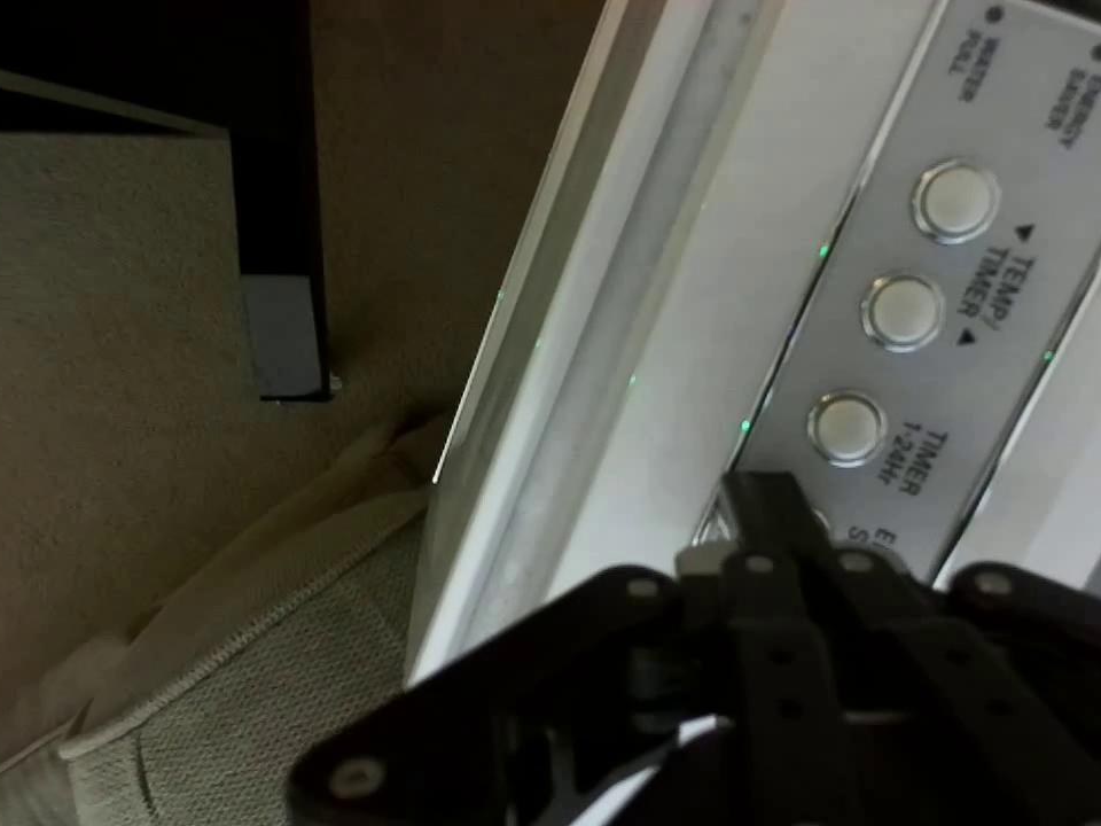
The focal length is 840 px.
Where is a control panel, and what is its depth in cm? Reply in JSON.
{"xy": [936, 380], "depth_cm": 16.7}
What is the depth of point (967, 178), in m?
0.159
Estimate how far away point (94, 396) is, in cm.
104.6
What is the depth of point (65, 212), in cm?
99.2
